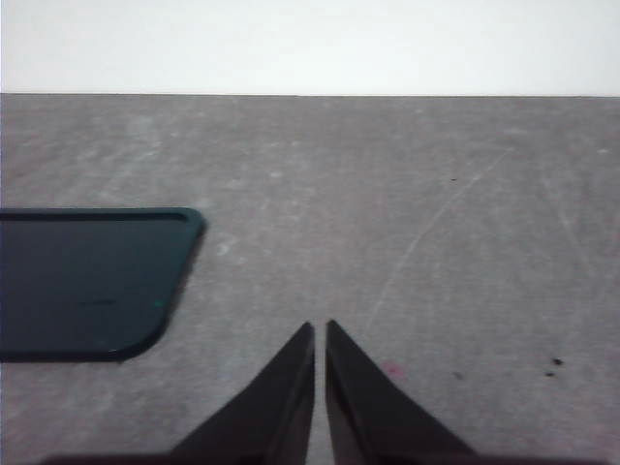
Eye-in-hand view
Estimate depth: point column 596, row 138.

Around 56 cm.

Guess how far point column 311, row 118 is from the lens.

Around 60 cm.

Is point column 250, row 429 less than 13 cm from the camera?

Yes.

Is point column 562, row 208 further away from the camera than point column 107, row 152?

No.

